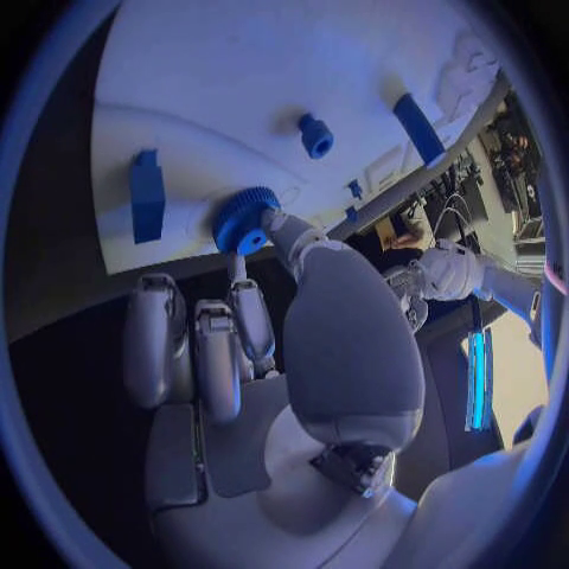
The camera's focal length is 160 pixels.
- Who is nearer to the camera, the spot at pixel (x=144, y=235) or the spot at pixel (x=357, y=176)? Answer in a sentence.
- It looks like the spot at pixel (x=144, y=235) is nearer.
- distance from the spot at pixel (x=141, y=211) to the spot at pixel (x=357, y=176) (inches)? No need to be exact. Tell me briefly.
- Roughly 8 in.
